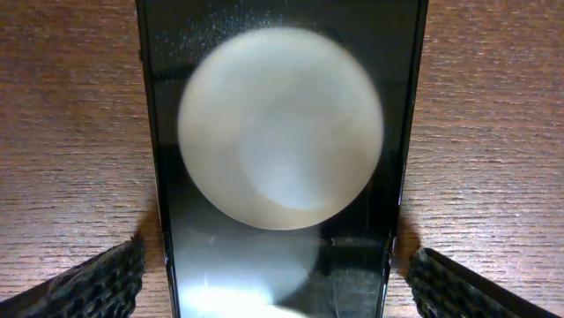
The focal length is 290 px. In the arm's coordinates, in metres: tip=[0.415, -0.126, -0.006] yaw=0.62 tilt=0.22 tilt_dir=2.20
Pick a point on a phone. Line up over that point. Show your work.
Phone: at (320, 273)
Spot straight below the gripper: (279, 261)
Offset right in the image ≈ 0.013 m
Offset up in the image ≈ -0.003 m
Image right, in the arm's axes = (cos(yaw), sin(yaw)) = (cos(0.62), sin(0.62)) = (0.814, 0.581)
Image up, in the arm's axes = (-sin(yaw), cos(yaw)) = (-0.581, 0.814)
Move = offset right × image right + offset up × image up = 0.013 × (0.814, 0.581) + (-0.003) × (-0.581, 0.814) = (0.012, 0.005) m
New position = tip + move = (0.415, -0.126) + (0.012, 0.005) = (0.427, -0.121) m
Length of the move = √(0.012² + 0.005²) = 0.013 m
Lined up to begin with (within 0.02 m)? 0.013 < 0.02, so yes
